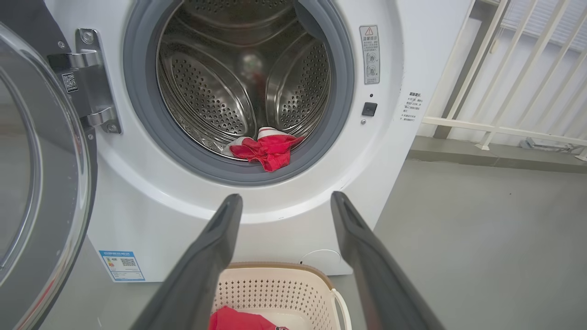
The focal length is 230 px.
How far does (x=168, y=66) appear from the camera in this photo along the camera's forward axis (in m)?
0.568

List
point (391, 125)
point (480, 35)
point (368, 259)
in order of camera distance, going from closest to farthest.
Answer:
point (368, 259) → point (391, 125) → point (480, 35)

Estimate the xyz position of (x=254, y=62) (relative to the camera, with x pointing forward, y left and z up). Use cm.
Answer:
(63.5, 11.1, 27.9)

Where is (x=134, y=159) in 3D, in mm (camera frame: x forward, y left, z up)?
(352, 256, 0)

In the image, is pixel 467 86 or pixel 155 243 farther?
pixel 467 86

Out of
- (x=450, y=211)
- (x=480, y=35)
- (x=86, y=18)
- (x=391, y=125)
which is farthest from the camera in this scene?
(x=480, y=35)

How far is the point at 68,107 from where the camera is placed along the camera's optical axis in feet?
0.524

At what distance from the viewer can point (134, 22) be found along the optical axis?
0.850 feet

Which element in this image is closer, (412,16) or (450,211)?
(412,16)

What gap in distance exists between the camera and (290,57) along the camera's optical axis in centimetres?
61.9

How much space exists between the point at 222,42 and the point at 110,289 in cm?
65.5

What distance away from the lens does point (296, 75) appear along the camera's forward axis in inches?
25.46

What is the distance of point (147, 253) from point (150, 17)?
1.372 ft

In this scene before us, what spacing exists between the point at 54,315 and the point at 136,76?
1.731 ft

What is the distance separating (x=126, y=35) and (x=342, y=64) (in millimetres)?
284

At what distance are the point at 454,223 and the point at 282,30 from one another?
89.7cm

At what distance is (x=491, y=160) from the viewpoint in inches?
52.38

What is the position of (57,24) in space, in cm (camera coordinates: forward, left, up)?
(23.6, 27.2, 15.6)

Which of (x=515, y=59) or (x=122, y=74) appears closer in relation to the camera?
(x=122, y=74)

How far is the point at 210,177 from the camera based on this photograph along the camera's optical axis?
389 mm

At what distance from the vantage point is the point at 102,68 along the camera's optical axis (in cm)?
27.6

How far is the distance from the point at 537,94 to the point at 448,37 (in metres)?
1.669

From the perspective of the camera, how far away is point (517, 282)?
0.624 meters
